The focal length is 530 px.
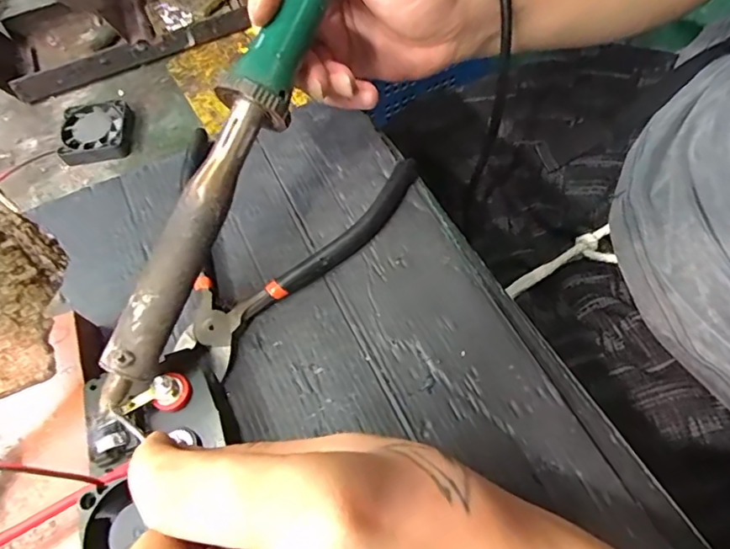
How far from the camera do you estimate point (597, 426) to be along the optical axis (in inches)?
8.99

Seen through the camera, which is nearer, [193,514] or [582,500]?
[193,514]

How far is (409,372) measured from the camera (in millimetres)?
244

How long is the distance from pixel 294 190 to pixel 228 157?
3.28 inches

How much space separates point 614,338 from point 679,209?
9.9 cm

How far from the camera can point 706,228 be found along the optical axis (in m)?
0.32

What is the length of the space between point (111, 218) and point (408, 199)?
6.63 inches

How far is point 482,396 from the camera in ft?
0.77

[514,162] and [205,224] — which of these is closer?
[205,224]

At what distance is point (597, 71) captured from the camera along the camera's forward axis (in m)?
0.45

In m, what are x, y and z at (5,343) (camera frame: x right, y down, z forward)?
(-0.146, 0.028, 0.214)

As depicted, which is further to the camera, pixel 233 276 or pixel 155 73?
pixel 155 73

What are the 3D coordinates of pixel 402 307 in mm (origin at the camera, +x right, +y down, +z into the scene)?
(19, 16, 261)

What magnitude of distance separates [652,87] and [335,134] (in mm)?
291

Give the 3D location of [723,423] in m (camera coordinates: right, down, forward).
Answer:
(0.220, 0.092, 0.323)

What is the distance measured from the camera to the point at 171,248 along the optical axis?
0.21m

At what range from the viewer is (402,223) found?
283 millimetres

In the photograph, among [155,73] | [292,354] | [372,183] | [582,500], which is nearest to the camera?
[582,500]

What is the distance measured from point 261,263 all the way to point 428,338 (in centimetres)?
9.6

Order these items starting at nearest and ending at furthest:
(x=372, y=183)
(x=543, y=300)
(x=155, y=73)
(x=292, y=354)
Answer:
(x=292, y=354), (x=372, y=183), (x=155, y=73), (x=543, y=300)

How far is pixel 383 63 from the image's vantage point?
0.29m

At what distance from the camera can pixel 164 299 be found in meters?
0.21

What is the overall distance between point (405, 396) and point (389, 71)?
179 millimetres
